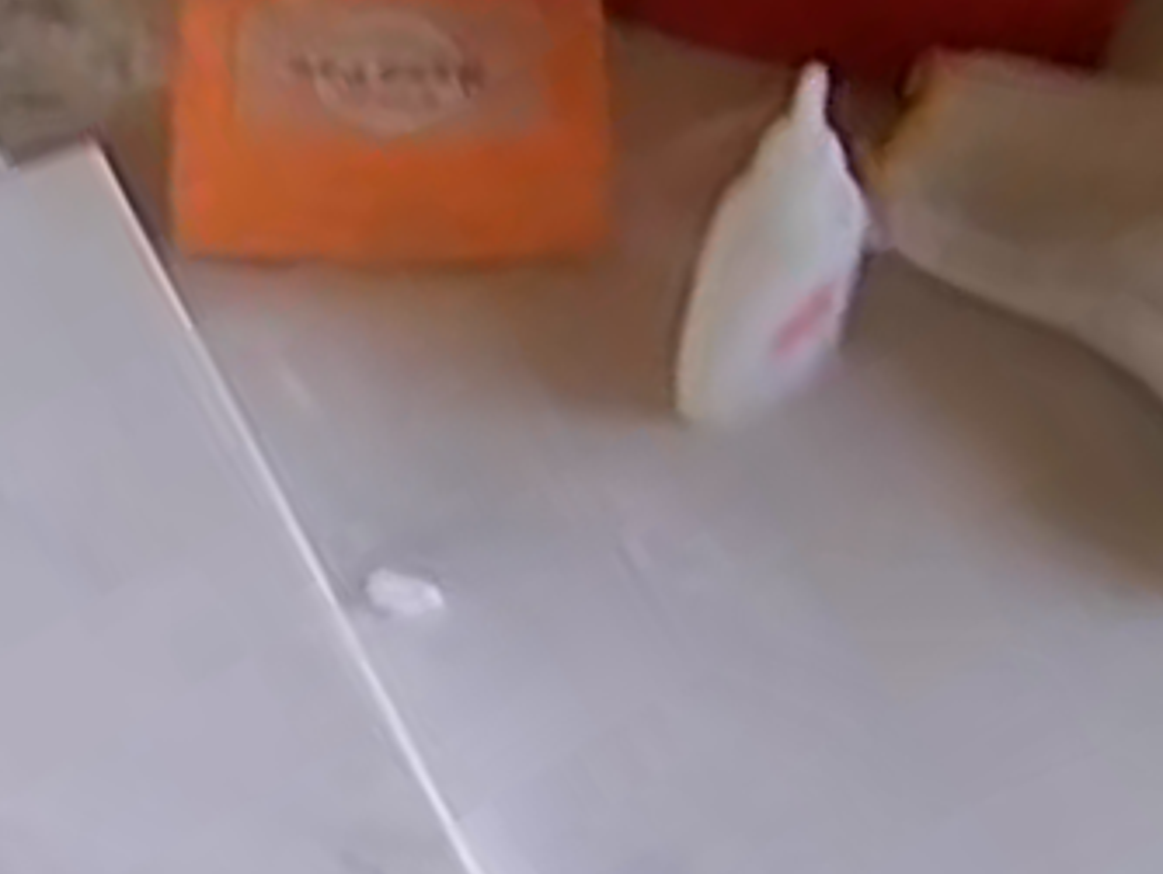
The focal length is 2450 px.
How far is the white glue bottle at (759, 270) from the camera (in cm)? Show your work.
Endpoints: (825, 74), (714, 430)
Real size: about 7.3 cm
Size in the image = sqrt((825 - 714)^2 + (430 - 74)^2) = 373 px
Depth = focal length * real size / size in the image = 2450 * 7.3 / 373 = 47.9 cm
